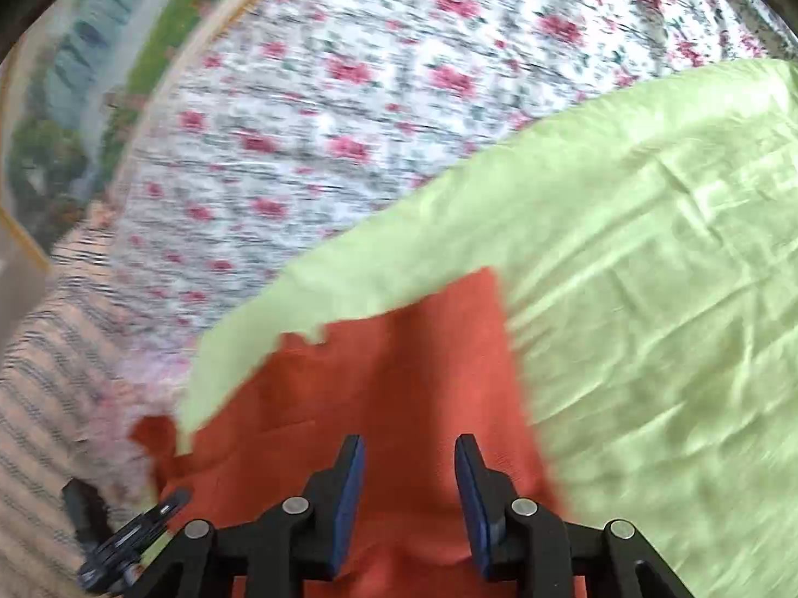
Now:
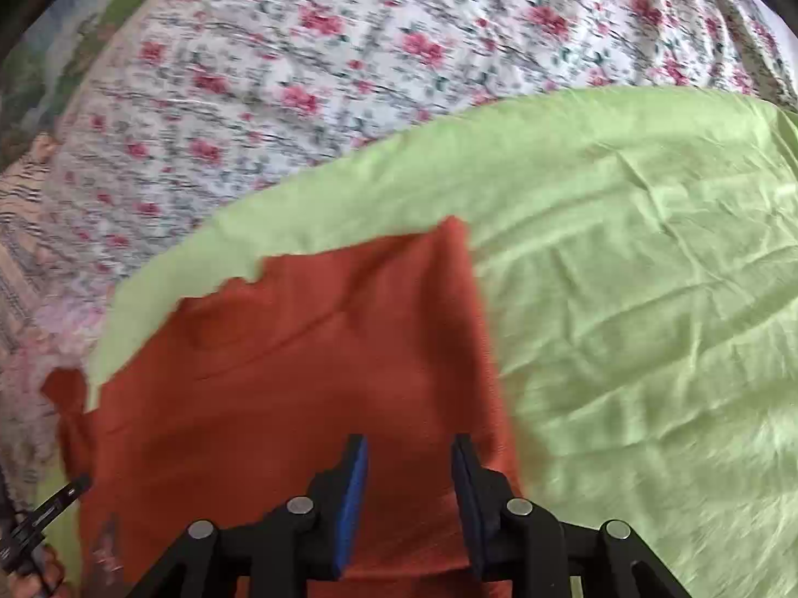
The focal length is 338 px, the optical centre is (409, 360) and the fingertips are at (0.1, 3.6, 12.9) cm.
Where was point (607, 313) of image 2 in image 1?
[666, 329]
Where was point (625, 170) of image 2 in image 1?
[666, 174]
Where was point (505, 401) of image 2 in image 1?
[579, 424]
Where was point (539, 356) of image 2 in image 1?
[608, 378]
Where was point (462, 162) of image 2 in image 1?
[516, 192]
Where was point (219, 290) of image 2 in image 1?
[304, 336]
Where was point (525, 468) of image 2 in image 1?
[595, 486]
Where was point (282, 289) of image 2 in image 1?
[367, 333]
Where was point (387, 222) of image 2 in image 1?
[457, 261]
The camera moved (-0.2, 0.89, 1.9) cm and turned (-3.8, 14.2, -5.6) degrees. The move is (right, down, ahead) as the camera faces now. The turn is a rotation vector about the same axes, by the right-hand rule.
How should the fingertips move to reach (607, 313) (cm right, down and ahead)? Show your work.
Same point in image 1: (666, 329)
Lens distortion: too large to triangulate
Estimated depth: about 15.4 cm
Right of the camera: about 10.4 cm
Down from the camera: about -2.5 cm
From the fingertips = (right, down, depth) - fingertips = (10.4, -2.5, 15.4) - (0.1, 3.6, 12.9) = (10.3, -6.1, 2.5) cm
Between the fingers? no
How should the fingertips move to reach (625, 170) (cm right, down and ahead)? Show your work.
Same point in image 1: (666, 174)
Lens distortion: too large to triangulate
Estimated depth: about 19.0 cm
Right of the camera: about 16.7 cm
Down from the camera: about -14.7 cm
From the fingertips = (right, down, depth) - fingertips = (16.7, -14.7, 19.0) - (0.1, 3.6, 12.9) = (16.6, -18.3, 6.1) cm
Between the fingers? no
